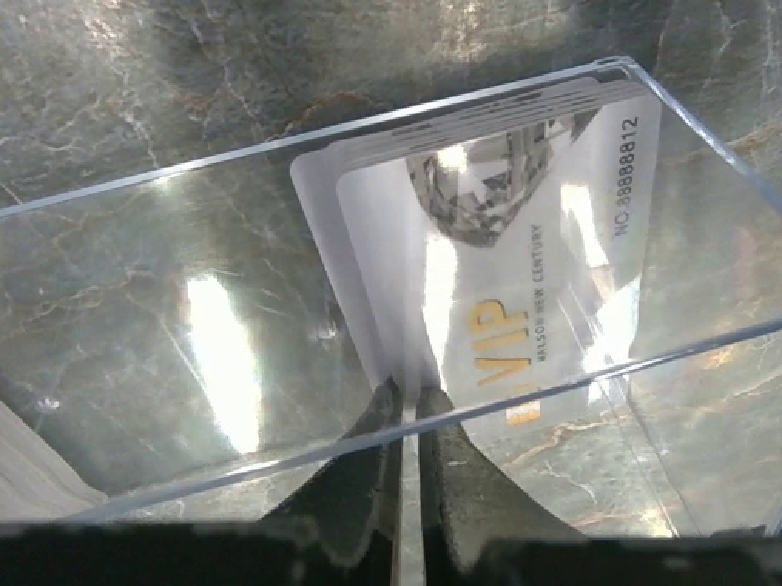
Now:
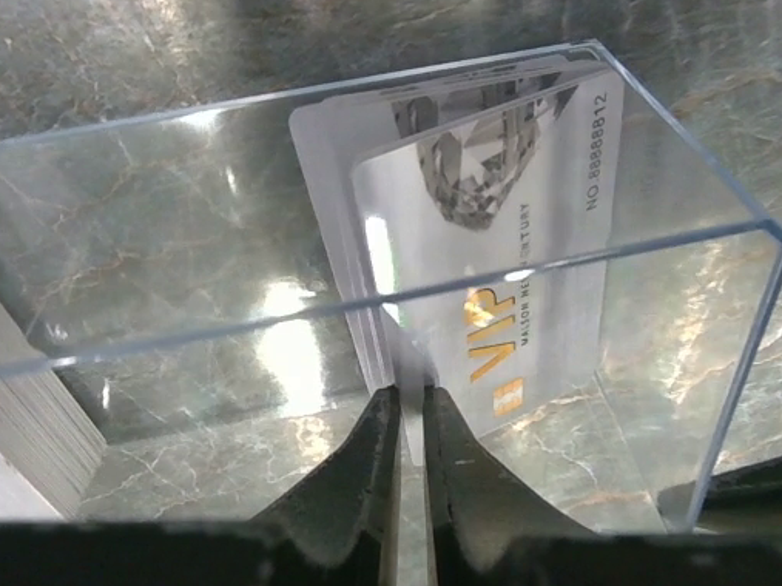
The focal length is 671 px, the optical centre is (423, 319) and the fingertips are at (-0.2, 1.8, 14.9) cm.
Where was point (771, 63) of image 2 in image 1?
out of view
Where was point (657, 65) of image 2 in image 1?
[744, 92]
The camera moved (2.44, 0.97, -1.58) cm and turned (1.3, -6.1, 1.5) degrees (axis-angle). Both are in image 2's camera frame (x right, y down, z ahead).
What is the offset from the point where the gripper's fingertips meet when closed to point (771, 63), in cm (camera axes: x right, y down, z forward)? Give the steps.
Same point in image 1: out of view, so can't triangulate
Depth by eye ≈ 13.7 cm
Right of the camera = (x - centre x) × depth / focal length = (771 - 423) × 13.7 / 671 = 7.1 cm
Down from the camera = (y - centre y) × depth / focal length = (63 - 319) × 13.7 / 671 = -5.2 cm
From the fingertips = (right, down, depth) - fingertips = (7.1, -5.2, 13.7) - (-0.2, 1.8, 14.9) = (7.3, -7.0, -1.2) cm
Would the fingertips close on that exact spot? no
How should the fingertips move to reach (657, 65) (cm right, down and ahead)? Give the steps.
Same point in image 1: (744, 92)
Lens distortion: small
With the camera's turn undone = (744, 92) rotated by (-1.3, 6.1, -1.5) degrees = (828, 86)
Parallax in x = 828 - 657 = 171 px
Pixels from centre = 828 - 423 = 405 px
Depth = (focal length × move right - pixels from centre × move ahead) / parallax = (671 × 2.44 - 405 × (-1.58)) / 171 = (1637.24 - (-639.9)) / 171 = 2277.14 / 171 = 13.3 cm
Right of the camera = (x - centre x) × depth / focal length = (657 - 423) × 13.3 / 671 = 4.6 cm
Down from the camera = (y - centre y) × depth / focal length = (65 - 319) × 13.3 / 671 = -5.0 cm
From the fingertips = (right, down, depth) - fingertips = (4.6, -5.0, 13.3) - (-0.2, 1.8, 14.9) = (4.8, -6.8, -1.6) cm
Would the fingertips close on that exact spot? no
